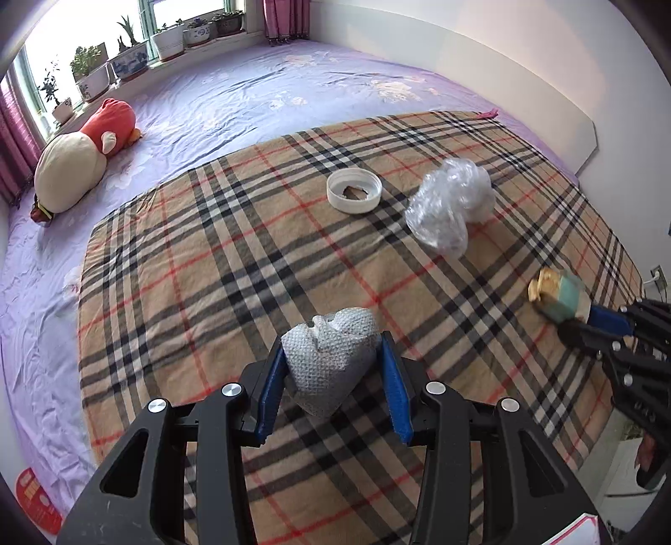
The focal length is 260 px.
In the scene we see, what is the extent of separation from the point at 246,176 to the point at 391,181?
0.397ft

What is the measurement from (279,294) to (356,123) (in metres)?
0.216

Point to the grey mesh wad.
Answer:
(331, 361)

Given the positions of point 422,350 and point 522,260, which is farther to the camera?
point 522,260

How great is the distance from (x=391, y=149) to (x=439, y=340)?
0.182 m

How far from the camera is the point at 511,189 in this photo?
199 millimetres

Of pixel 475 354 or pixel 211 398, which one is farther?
pixel 475 354

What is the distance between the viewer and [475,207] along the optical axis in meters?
0.145

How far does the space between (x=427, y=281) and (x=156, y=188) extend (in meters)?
0.252

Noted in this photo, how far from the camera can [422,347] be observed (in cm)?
12.6

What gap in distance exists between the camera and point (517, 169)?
0.220 m

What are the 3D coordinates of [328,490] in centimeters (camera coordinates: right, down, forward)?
(-0.3, 9.9, 8.9)

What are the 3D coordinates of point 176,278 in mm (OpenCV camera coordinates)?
(-102, 2, 146)

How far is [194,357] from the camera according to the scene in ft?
0.397

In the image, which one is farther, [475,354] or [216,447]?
[475,354]

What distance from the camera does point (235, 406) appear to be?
0.069 meters

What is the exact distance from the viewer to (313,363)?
9.6 centimetres

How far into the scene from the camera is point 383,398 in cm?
11.3
